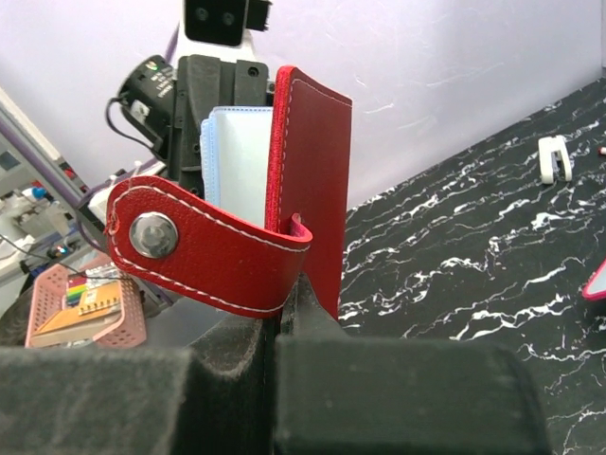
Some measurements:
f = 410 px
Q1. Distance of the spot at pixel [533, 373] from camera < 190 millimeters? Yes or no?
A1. no

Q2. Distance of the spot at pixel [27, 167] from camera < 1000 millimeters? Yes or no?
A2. yes

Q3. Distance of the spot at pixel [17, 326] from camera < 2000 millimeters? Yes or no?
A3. yes

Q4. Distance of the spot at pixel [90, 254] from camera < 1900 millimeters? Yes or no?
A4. yes

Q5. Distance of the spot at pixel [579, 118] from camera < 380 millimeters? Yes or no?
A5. no

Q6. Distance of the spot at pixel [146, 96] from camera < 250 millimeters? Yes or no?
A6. no

